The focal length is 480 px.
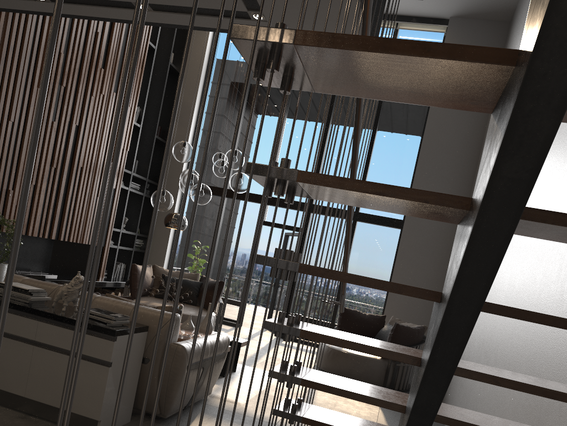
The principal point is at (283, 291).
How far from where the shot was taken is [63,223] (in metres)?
6.84

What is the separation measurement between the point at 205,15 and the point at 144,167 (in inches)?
256

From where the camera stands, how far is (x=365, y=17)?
1.65 metres

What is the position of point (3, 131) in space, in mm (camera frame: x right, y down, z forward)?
(-3225, -1844, 5584)

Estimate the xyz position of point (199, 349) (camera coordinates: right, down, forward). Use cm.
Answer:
(-63, 43, 362)

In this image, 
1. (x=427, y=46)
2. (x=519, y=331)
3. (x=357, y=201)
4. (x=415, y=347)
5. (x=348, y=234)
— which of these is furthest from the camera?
(x=415, y=347)

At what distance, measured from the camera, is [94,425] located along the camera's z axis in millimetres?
3092

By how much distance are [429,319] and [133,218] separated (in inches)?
222

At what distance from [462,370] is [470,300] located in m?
0.54

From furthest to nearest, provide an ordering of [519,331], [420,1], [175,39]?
[175,39], [420,1], [519,331]

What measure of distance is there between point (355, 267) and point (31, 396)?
645 cm

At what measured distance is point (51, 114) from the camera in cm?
622

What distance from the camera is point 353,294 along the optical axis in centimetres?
880

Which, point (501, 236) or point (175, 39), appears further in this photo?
point (175, 39)

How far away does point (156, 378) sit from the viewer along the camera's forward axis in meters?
3.45

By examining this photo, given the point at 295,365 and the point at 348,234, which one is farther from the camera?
the point at 348,234

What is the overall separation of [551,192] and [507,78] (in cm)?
239

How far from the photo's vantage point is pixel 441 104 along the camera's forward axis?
1.10 m

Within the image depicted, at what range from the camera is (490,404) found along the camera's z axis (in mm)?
3316

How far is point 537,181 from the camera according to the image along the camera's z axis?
133 inches

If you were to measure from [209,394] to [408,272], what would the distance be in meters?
5.01

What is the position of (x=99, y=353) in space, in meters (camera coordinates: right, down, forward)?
(-1.16, 0.39, 3.06)

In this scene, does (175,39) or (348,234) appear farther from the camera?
(175,39)
